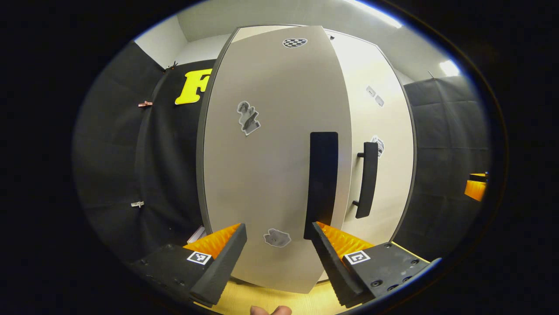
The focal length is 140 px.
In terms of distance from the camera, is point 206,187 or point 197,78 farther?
point 197,78

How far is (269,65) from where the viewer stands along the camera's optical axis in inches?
7.33

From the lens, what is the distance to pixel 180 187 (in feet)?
2.182

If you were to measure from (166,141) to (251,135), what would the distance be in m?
0.776

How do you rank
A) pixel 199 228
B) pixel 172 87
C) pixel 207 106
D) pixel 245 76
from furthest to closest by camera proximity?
pixel 172 87, pixel 199 228, pixel 207 106, pixel 245 76

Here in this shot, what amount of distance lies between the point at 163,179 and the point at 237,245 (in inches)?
33.33

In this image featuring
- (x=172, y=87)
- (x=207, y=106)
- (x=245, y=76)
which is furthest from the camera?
(x=172, y=87)

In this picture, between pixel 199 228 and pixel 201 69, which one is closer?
pixel 199 228

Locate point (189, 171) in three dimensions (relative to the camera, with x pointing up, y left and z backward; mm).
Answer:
(-75, 516, -684)

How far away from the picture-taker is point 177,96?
64.0 cm

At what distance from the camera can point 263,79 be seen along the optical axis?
0.190 m

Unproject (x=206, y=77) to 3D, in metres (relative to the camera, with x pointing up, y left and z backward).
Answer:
(0.620, 0.479, -0.684)

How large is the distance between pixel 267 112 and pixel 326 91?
0.294 feet

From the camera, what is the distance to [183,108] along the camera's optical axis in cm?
66.0

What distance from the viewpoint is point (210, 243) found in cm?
9.3

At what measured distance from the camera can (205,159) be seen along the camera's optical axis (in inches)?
9.11

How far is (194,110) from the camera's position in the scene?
26.82 inches

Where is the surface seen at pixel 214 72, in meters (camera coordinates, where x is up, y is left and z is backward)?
(0.226, 0.148, -0.235)

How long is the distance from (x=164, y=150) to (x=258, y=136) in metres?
0.793

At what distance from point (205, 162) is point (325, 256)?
24.4cm

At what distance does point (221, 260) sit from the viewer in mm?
71

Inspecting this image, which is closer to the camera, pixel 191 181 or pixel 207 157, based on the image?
pixel 207 157

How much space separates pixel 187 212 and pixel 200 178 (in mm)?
692
